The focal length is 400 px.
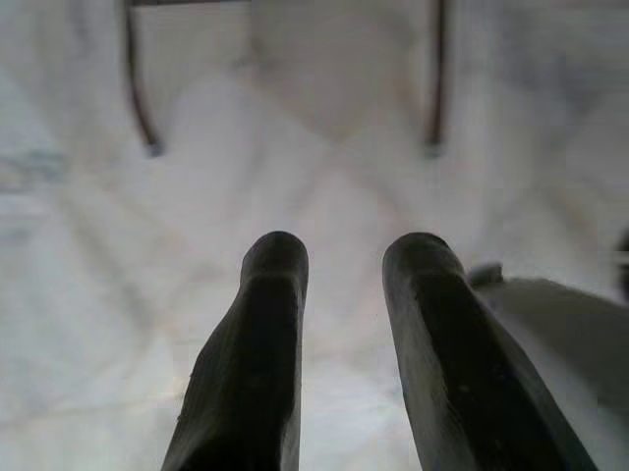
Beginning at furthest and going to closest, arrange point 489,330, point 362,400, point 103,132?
point 103,132, point 362,400, point 489,330

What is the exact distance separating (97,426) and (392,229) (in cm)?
62.2

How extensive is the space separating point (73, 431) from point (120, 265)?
1.048 feet

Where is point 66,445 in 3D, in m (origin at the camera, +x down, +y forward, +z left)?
(0.382, 0.723, 0.453)

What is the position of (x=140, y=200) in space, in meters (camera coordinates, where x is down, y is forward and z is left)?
(-0.058, 0.676, 0.298)

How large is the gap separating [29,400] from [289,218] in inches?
23.42

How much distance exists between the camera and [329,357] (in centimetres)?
60.7

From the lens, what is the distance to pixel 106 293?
69.5 centimetres

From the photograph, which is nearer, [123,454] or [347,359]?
[347,359]

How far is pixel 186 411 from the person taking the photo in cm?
6.1

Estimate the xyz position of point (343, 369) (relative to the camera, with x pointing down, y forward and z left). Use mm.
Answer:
(203, 604, -40)

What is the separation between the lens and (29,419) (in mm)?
733

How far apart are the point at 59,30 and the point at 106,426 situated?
0.70 meters

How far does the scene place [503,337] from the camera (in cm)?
6.5

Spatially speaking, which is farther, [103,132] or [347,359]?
[103,132]

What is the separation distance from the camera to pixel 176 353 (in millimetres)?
672

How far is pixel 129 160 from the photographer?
67.6 centimetres

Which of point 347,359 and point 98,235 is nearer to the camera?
point 347,359

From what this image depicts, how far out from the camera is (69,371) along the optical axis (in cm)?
71.5

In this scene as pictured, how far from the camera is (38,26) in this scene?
703 mm

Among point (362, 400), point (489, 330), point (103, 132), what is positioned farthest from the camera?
point (103, 132)

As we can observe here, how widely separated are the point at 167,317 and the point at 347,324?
0.30m

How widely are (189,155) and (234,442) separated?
2.134 ft
